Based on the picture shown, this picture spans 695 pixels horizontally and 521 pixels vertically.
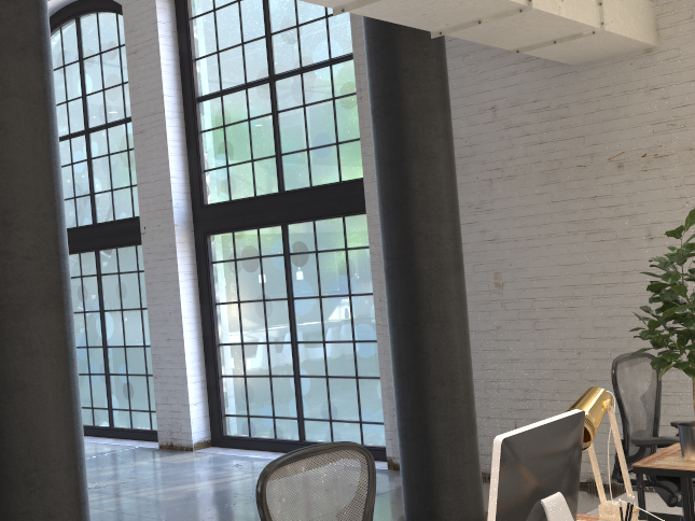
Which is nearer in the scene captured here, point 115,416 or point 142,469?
point 142,469

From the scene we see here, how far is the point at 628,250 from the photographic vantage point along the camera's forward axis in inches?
264

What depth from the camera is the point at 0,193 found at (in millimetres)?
3738

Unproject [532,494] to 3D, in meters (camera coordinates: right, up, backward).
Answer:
(0.50, -0.63, -2.60)

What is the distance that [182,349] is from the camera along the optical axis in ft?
31.8

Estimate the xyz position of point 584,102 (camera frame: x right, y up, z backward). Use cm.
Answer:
(166, 111, -688)

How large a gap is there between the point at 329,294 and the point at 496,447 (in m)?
6.38

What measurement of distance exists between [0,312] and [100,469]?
5638mm

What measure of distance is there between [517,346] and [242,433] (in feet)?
11.5

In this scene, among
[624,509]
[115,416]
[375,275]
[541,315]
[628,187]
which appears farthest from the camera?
[115,416]

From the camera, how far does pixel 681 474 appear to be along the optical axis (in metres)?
4.05

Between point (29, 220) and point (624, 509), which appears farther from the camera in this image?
point (29, 220)

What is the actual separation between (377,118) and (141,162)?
4411 mm

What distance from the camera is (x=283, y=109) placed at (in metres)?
9.11

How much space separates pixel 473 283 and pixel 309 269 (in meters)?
1.99

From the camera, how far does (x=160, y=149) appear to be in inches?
385

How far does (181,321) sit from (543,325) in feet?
13.3

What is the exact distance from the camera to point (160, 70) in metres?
9.73

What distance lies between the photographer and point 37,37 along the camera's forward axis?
12.8 feet

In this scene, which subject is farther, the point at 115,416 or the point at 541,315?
the point at 115,416

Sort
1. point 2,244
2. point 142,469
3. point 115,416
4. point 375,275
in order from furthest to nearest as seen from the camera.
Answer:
point 115,416 > point 142,469 > point 375,275 > point 2,244

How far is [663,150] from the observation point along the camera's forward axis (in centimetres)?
655

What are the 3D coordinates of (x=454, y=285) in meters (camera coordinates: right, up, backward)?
(0.68, -0.16, -6.18)
